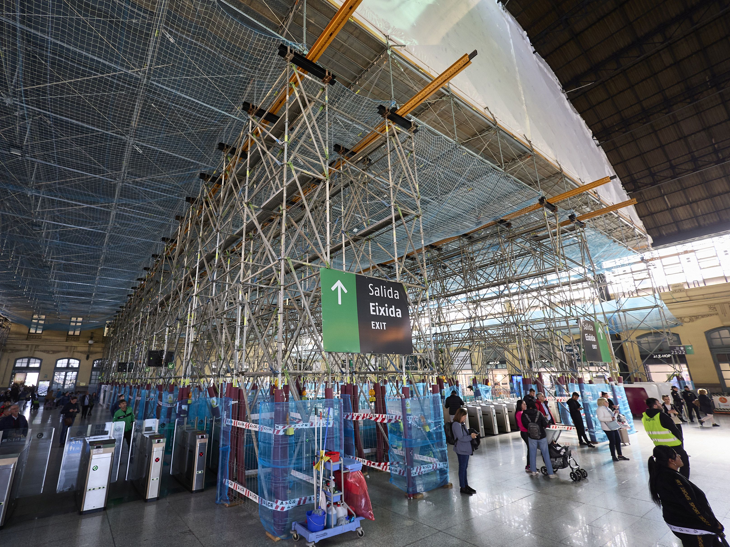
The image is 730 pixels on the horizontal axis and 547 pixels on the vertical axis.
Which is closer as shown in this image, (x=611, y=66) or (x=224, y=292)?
(x=224, y=292)

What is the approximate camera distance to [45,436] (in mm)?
11105

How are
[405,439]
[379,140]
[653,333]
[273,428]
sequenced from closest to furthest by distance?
[273,428], [405,439], [379,140], [653,333]

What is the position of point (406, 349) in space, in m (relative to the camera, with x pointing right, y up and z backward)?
(0.64, -1.23, -5.84)

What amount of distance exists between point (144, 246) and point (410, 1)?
14.7 metres

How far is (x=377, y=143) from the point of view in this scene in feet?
32.2

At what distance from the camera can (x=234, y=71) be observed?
7471mm

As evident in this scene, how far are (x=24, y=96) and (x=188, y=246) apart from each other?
614 cm

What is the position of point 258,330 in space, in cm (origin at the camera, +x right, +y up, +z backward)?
(-211, -112, -676)

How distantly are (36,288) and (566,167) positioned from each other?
28468 mm

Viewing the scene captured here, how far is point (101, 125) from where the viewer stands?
27.5 ft

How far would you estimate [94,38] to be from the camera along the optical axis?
20.9ft

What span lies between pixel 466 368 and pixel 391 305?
1144 inches

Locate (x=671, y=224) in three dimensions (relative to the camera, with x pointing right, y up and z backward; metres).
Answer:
(18.08, 2.88, -23.04)

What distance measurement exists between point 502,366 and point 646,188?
1641 centimetres

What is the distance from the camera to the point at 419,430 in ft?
21.6

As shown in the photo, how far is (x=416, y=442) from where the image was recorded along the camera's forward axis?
6.57m

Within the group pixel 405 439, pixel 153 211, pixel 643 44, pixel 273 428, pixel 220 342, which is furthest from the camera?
pixel 643 44

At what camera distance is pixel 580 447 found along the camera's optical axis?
1081 cm

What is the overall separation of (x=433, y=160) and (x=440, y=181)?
3.49 ft

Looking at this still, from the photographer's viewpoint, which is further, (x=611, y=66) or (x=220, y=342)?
(x=611, y=66)

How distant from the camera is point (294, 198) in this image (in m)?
9.69

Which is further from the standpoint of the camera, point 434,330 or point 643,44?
point 434,330
